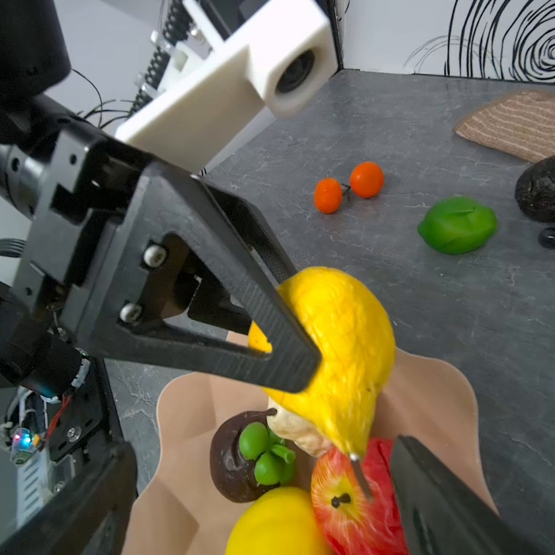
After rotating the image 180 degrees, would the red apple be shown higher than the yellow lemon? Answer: yes
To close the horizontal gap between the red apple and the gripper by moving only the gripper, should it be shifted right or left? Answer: right
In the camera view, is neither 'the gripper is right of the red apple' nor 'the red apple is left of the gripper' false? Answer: no
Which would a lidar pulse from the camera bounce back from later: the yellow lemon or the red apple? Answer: the red apple
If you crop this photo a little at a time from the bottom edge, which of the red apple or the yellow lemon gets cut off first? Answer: the red apple
